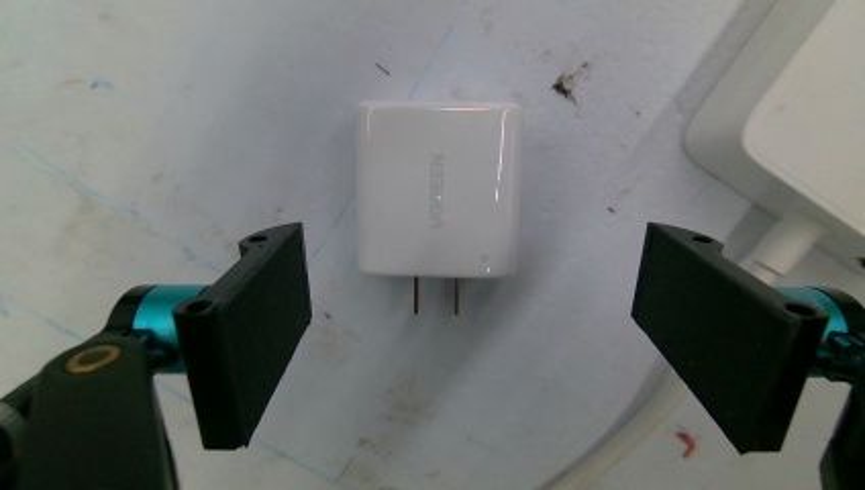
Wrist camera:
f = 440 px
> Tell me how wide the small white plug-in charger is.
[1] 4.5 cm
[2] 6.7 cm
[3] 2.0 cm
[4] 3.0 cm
1
